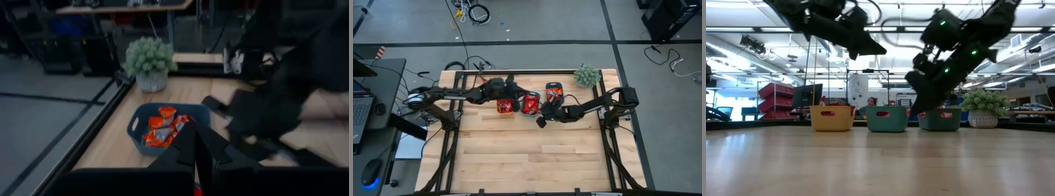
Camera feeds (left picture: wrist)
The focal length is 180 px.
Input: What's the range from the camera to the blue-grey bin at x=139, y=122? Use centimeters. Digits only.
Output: 37
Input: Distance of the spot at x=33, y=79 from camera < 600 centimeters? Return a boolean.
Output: true
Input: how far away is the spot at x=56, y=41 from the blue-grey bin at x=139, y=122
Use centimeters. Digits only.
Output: 242
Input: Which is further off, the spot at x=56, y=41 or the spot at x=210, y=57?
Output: spot at x=56, y=41
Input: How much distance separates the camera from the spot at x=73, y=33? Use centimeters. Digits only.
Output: 245
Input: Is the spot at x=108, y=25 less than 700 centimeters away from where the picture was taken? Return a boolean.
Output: true
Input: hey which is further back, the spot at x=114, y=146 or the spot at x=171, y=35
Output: spot at x=171, y=35
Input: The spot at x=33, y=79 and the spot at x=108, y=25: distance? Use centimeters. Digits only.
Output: 161
